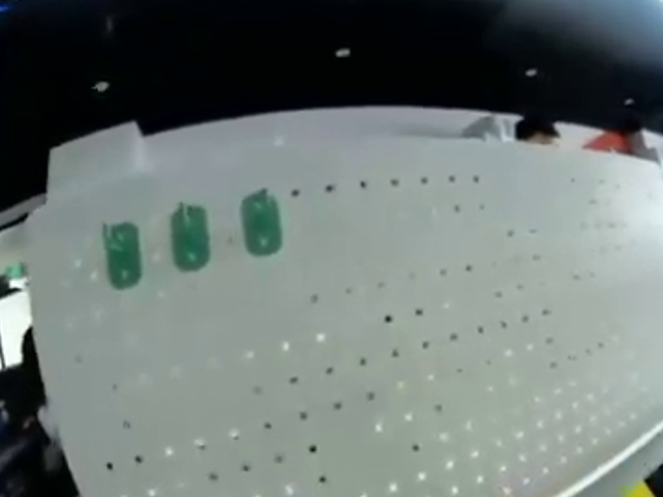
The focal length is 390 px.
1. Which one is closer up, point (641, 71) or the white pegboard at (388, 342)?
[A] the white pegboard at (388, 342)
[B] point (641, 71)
[A]
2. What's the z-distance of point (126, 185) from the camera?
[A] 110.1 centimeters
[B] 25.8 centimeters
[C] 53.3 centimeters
[B]
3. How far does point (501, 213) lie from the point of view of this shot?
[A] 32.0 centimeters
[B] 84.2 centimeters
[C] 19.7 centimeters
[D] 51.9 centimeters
[A]
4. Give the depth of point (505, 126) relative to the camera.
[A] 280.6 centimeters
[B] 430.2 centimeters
[A]
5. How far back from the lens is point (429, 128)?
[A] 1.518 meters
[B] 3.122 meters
[B]
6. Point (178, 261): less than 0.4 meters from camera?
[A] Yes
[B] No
[A]
